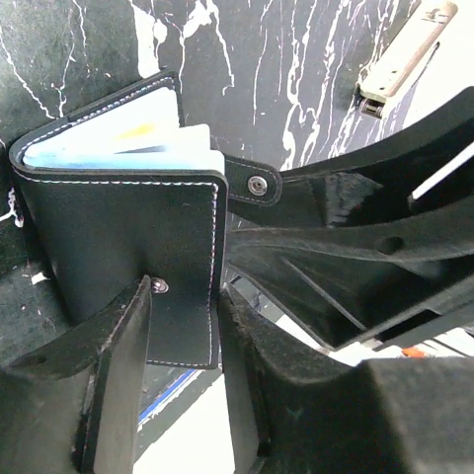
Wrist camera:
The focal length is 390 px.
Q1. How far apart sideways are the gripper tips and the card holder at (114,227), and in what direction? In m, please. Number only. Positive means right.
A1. -0.023

